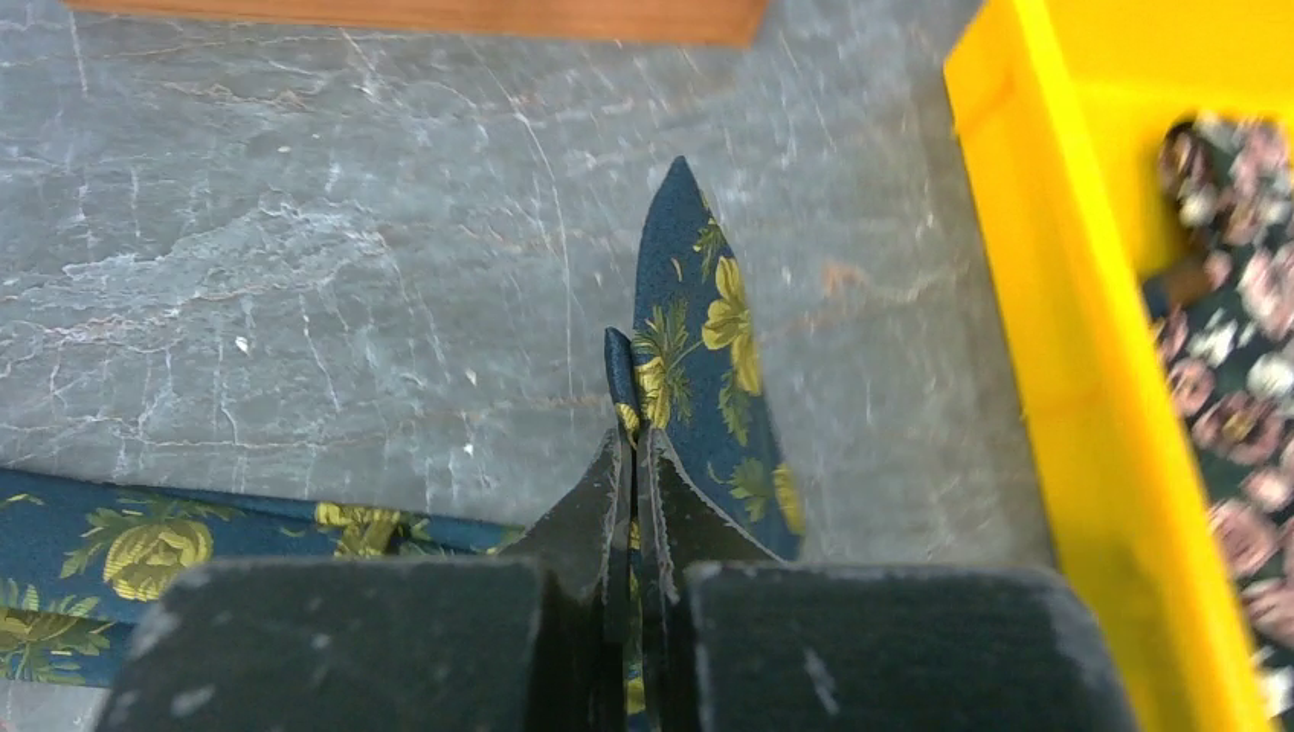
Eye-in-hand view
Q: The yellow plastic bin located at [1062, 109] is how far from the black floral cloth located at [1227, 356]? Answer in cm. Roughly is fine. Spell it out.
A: eleven centimetres
